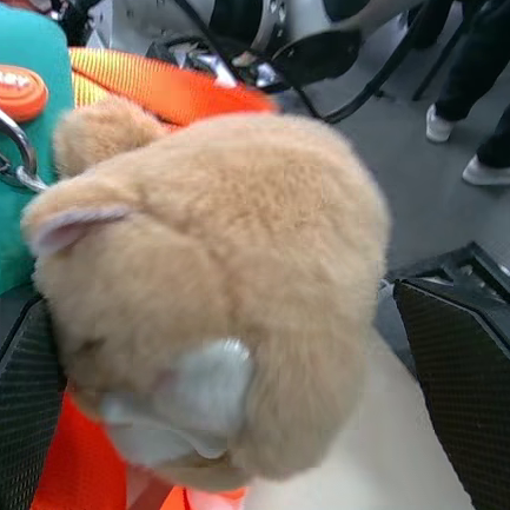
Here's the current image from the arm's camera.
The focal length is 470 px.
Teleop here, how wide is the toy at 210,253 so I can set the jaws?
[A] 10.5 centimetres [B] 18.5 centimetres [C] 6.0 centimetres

C

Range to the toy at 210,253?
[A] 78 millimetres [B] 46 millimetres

A

